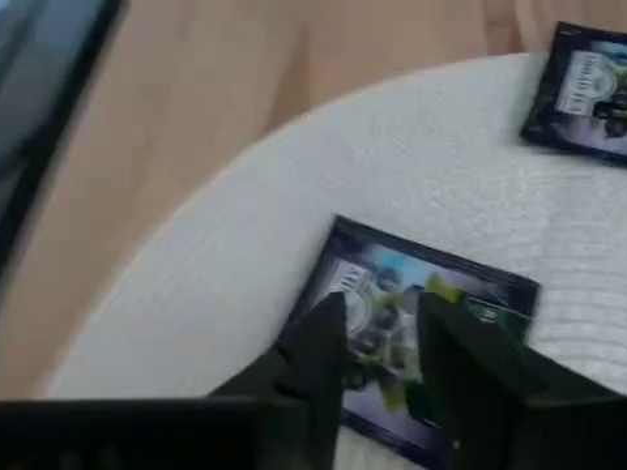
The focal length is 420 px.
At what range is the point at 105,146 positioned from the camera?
22.0cm

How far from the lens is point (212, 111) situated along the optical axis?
0.695 feet

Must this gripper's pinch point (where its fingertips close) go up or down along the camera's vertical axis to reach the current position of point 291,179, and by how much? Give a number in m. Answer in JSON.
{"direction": "up", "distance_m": 0.042}

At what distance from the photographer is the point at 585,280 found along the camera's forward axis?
0.128 metres

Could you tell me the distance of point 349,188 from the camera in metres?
0.169

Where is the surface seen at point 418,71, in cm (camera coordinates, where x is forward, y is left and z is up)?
(19.0, -4.8, 7.5)

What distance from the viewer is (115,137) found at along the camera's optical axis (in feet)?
0.726

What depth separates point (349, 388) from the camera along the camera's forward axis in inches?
5.07

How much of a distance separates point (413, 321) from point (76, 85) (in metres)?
0.234

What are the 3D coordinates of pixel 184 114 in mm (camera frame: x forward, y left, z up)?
(217, 64, 60)

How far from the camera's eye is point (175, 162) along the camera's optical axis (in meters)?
0.201

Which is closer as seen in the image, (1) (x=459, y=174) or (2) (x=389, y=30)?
(1) (x=459, y=174)

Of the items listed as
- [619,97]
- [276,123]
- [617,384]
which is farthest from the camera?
[276,123]

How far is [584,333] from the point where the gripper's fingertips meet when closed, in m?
0.065

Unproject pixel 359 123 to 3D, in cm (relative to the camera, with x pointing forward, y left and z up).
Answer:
(18.4, -2.0, 4.9)

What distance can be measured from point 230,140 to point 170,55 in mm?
84

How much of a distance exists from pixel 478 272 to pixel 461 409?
70mm

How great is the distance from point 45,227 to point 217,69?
11.3cm

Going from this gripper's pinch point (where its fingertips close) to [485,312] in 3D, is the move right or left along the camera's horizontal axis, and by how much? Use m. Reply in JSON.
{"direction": "right", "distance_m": 0.034}

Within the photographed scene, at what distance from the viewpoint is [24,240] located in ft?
0.662

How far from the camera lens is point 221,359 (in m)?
0.149

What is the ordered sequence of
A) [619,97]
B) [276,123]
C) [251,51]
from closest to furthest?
[619,97] < [276,123] < [251,51]

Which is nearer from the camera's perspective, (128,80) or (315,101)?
(315,101)

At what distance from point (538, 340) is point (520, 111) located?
9.3cm

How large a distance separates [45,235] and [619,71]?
0.840 feet

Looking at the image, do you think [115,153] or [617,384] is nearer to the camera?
[617,384]

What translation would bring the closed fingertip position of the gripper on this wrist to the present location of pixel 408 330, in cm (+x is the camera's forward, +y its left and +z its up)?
(2.4, -1.1, -1.2)
